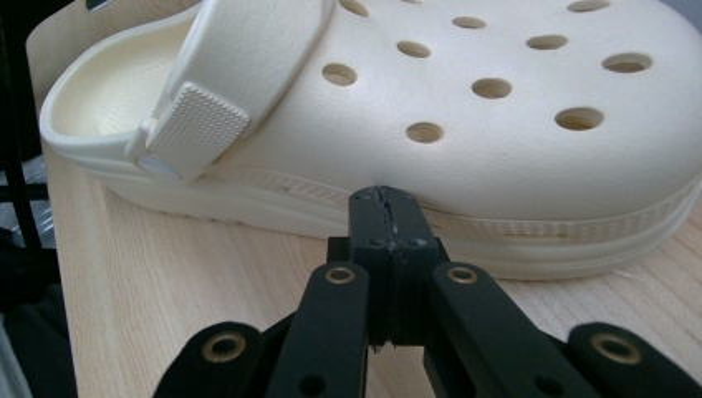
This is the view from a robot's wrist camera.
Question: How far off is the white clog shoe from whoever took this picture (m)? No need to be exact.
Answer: 0.11 metres

